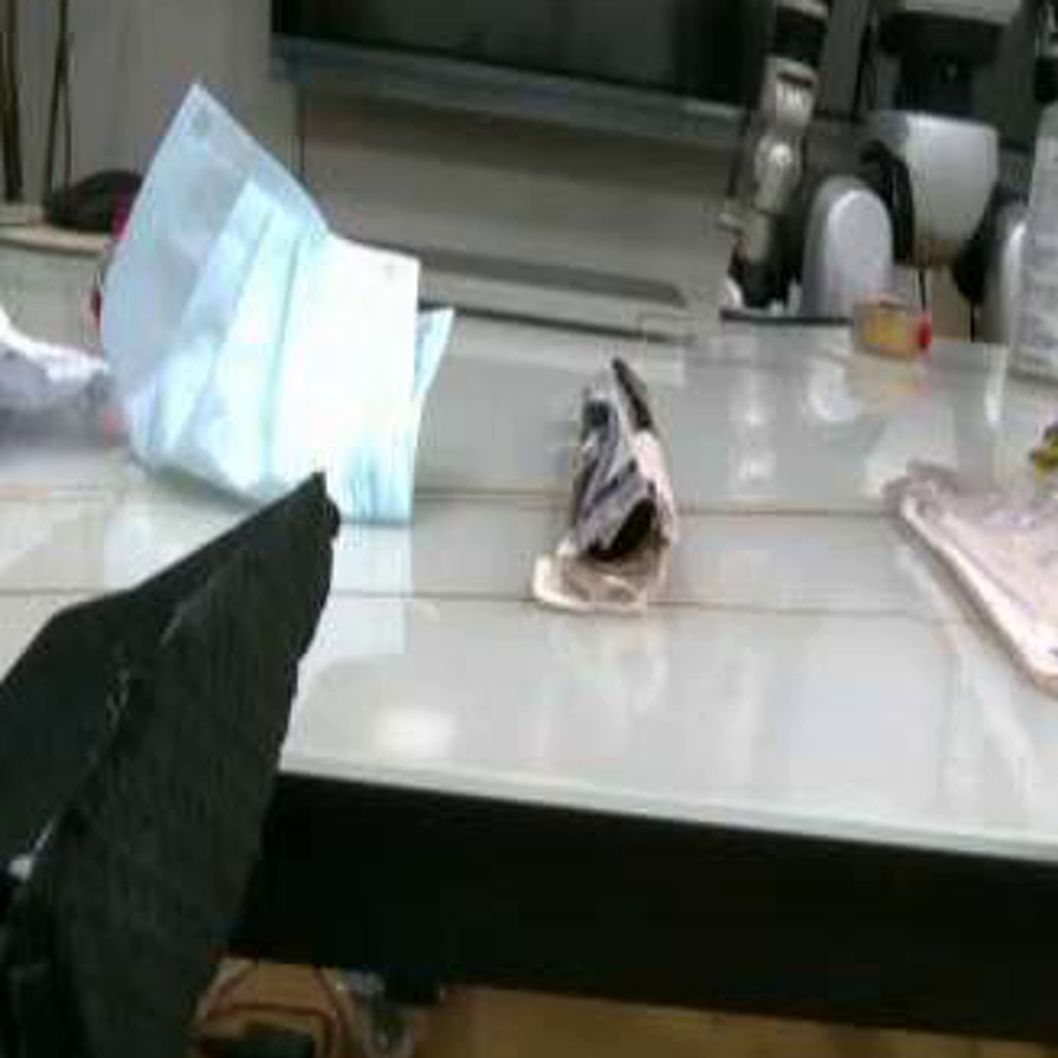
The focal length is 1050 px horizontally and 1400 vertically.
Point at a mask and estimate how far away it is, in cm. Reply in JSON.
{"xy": [270, 341], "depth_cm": 35.2}
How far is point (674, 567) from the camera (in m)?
0.343
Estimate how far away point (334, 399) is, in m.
0.350
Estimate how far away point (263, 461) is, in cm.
33.6
